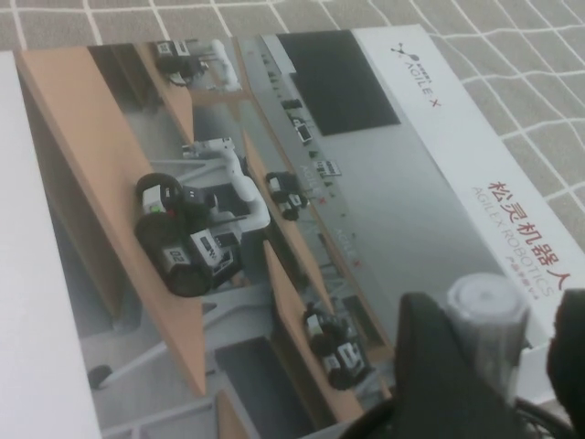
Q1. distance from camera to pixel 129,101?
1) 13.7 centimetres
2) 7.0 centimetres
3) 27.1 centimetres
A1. 3

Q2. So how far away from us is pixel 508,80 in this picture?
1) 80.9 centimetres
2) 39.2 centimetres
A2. 2

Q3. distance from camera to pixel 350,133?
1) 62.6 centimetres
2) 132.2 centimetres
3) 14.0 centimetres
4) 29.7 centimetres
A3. 4

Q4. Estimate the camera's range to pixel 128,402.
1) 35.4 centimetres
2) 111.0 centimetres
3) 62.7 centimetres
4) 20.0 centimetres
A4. 4

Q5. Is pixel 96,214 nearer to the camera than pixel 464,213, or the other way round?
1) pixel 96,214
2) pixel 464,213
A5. 1

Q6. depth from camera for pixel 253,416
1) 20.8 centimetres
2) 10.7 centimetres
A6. 1

